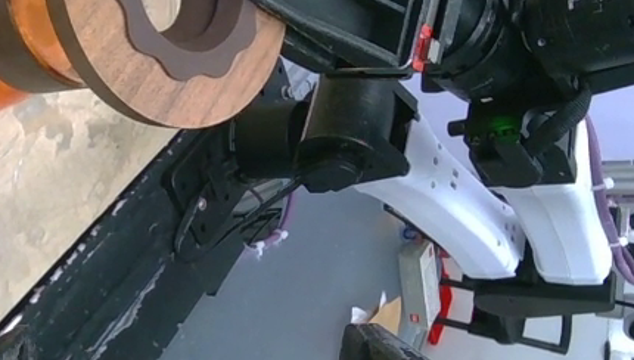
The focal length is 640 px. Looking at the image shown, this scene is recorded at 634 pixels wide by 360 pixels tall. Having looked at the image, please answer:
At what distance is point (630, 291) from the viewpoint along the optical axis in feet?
2.592

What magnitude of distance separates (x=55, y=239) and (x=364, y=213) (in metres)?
0.474

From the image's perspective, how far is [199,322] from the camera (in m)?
0.491

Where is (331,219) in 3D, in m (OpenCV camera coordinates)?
(0.013, 0.044, 0.708)

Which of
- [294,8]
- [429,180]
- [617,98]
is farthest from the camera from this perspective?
[617,98]

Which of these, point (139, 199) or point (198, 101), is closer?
point (198, 101)

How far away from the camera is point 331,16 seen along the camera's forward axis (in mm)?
269

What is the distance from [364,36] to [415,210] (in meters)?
0.259

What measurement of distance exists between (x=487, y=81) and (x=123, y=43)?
0.746 feet

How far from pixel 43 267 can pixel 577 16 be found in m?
0.317

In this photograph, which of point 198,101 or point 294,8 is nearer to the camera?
point 198,101

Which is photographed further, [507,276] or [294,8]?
[507,276]

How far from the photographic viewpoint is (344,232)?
0.740m

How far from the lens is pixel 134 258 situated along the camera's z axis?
0.429 metres

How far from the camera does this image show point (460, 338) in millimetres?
3215

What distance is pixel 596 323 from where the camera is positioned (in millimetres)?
3026

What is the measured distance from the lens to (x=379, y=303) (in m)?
0.833

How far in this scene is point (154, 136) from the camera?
0.458 meters

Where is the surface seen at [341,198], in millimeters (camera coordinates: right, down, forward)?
(25, 22, 734)

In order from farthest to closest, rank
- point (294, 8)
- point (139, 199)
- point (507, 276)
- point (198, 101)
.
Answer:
1. point (507, 276)
2. point (139, 199)
3. point (294, 8)
4. point (198, 101)

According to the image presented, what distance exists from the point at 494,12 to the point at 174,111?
192mm

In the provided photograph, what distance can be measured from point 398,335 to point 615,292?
1.080 ft

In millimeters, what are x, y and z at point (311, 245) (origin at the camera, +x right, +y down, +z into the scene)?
(-7, 70, 668)
